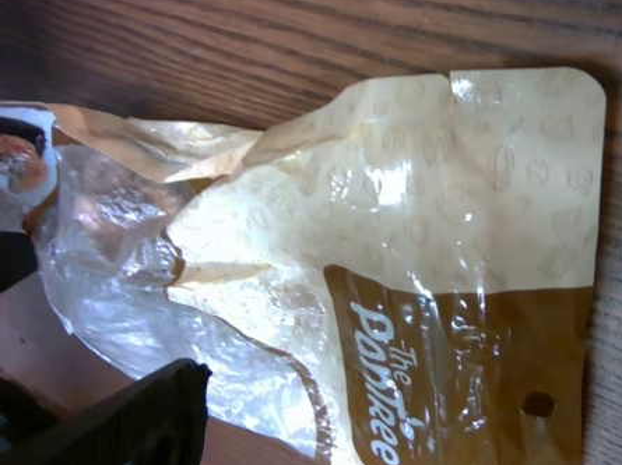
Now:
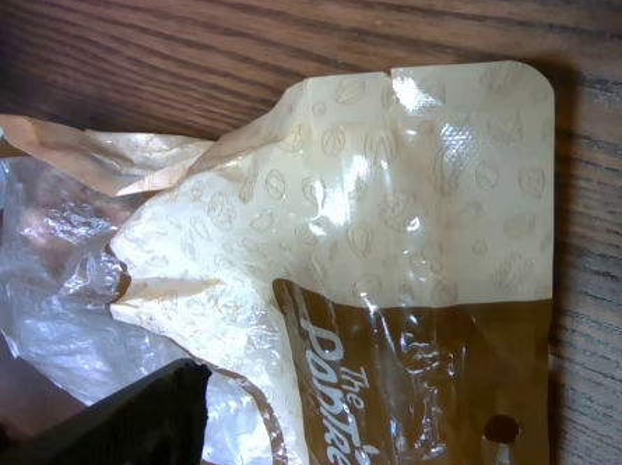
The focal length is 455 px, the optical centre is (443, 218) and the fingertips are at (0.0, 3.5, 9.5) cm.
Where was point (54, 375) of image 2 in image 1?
[107, 350]
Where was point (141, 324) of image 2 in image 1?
[196, 305]
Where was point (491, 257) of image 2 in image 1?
[538, 248]
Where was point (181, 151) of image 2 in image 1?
[225, 140]
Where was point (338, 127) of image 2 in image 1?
[399, 126]
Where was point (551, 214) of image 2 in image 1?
[597, 209]
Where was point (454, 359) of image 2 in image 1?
[500, 341]
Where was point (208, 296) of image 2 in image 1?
[260, 280]
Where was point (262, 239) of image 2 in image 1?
[320, 229]
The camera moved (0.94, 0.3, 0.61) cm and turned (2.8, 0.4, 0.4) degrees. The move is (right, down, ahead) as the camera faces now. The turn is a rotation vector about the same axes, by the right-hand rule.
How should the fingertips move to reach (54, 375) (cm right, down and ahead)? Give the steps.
Same point in image 1: (107, 350)
Lens distortion: small
Corrected for the turn = (107, 350) rotated by (-2.8, -0.4, -0.4) degrees = (98, 378)
Shift in x = 98 - 54 = 44 px
Pixels from centre = 98 - 443 = -345 px
Depth = (focal length * move right - pixels from centre * move ahead) / shift = (455 * 0.94 - (-345) * 0.61) / 44 = (427.7 - (-210.45)) / 44 = 638.15 / 44 = 14.5 cm
Right of the camera = (x - centre x) * depth / focal length = (54 - 443) * 14.5 / 455 = -12.4 cm
Down from the camera = (y - centre y) * depth / focal length = (375 - 218) * 14.5 / 455 = 5.0 cm
From the fingertips = (right, down, depth) - fingertips = (-12.4, 5.0, 14.5) - (0.0, 3.5, 9.5) = (-12.4, 1.5, 5.0) cm
Between the fingers? no
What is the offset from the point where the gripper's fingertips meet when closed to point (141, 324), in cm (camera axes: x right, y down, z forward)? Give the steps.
Same point in image 1: (196, 305)
Lens distortion: small
Corrected for the turn = (196, 305) rotated by (-2.8, -0.4, -0.4) degrees = (190, 330)
Shift in x = 190 - 141 = 49 px
Pixels from centre = 190 - 443 = -253 px
Depth = (focal length * move right - pixels from centre * move ahead) / shift = (455 * 0.94 - (-253) * 0.61) / 49 = (427.7 - (-154.33)) / 49 = 582.03 / 49 = 11.9 cm
Right of the camera = (x - centre x) * depth / focal length = (141 - 443) * 11.9 / 455 = -7.9 cm
Down from the camera = (y - centre y) * depth / focal length = (324 - 218) * 11.9 / 455 = 2.8 cm
From the fingertips = (right, down, depth) - fingertips = (-7.9, 2.8, 11.9) - (0.0, 3.5, 9.5) = (-7.9, -0.7, 2.4) cm
Between the fingers? no
